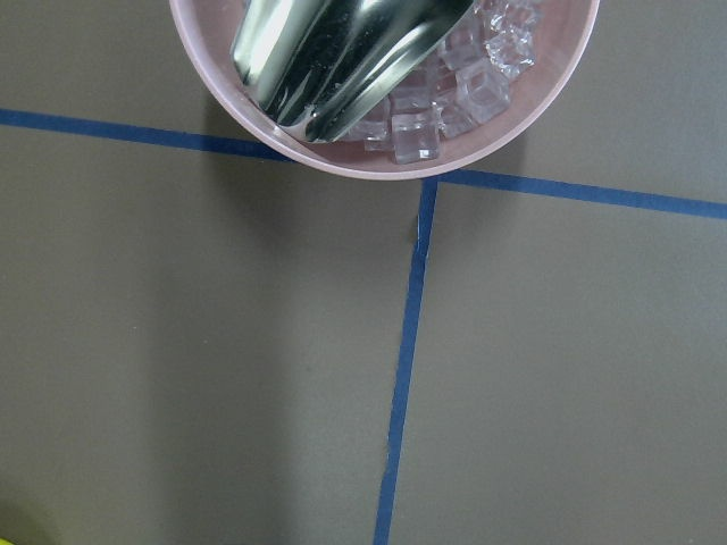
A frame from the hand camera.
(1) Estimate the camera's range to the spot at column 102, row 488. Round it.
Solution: 0.35 m
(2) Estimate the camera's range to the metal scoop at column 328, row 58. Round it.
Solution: 0.27 m
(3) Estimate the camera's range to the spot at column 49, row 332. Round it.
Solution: 0.34 m
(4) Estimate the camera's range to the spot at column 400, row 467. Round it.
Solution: 0.36 m
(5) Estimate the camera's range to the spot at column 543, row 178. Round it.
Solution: 0.34 m
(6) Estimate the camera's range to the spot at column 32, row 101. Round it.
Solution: 0.33 m
